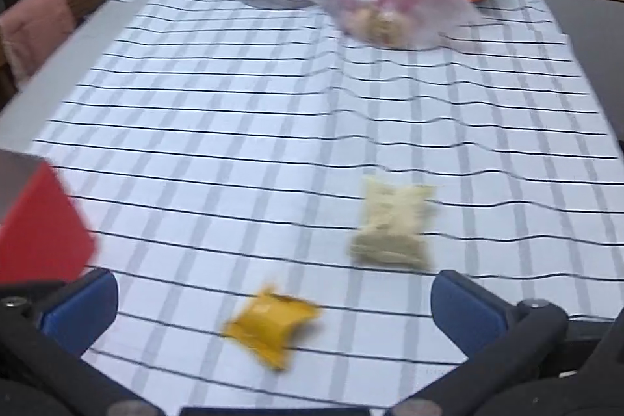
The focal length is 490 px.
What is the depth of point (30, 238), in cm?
32.6
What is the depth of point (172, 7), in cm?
78.0
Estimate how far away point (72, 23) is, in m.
0.90
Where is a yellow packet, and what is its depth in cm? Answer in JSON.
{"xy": [270, 326], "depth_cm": 32.3}
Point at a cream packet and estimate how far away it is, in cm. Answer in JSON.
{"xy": [392, 229], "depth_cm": 35.4}
